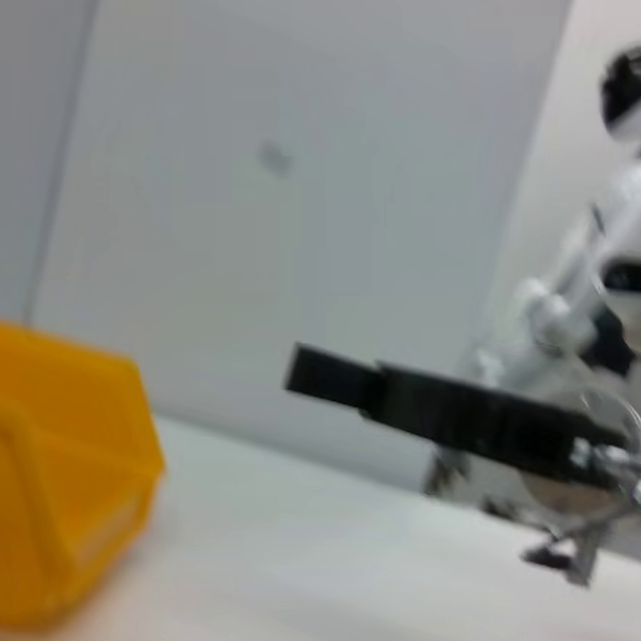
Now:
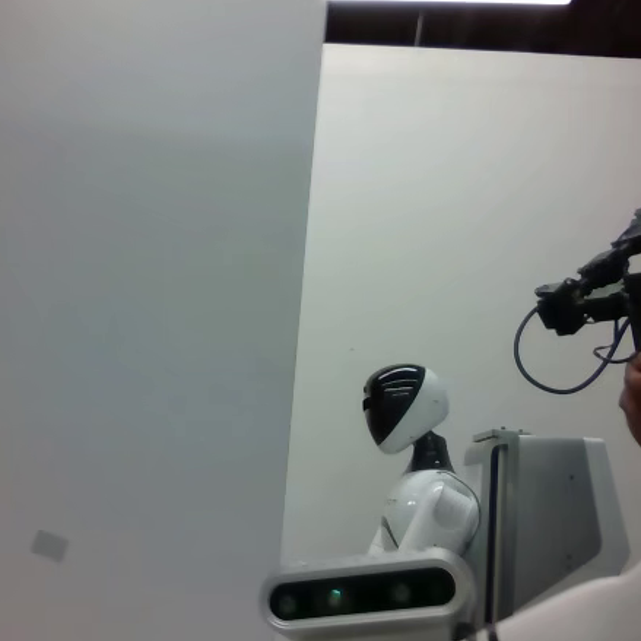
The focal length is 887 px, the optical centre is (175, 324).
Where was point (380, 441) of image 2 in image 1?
[612, 127]
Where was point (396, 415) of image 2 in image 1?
[636, 100]
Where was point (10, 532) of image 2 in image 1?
[234, 140]
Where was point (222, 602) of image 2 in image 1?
[441, 232]
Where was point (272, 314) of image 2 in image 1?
out of view
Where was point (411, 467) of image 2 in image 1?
[640, 155]
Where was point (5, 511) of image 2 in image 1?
[230, 119]
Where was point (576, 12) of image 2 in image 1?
out of view
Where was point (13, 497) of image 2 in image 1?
[240, 105]
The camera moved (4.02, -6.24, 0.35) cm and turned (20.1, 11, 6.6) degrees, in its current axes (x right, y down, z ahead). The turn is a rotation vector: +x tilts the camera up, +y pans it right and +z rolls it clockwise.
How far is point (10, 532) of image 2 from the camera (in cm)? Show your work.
In image 1: (234, 140)
Lens distortion: small
Without the rotation = (234, 140) rotated by (-20.1, -11, -6.6) degrees = (58, 459)
Disparity in y = 459 - 532 = -73 px
Pixels from centre = 459 - 324 = 135 px
Depth = (focal length · move down - pixels from centre · move ahead) / disparity = (887 · (-6.24) - 135 · 0.35) / (-73) = (-5534.88 - 47.25) / (-73) = -5582.13 / (-73) = 76.5 cm
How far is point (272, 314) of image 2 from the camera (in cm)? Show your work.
In image 1: out of view, so can't triangulate
Depth ≈ 79.7 cm
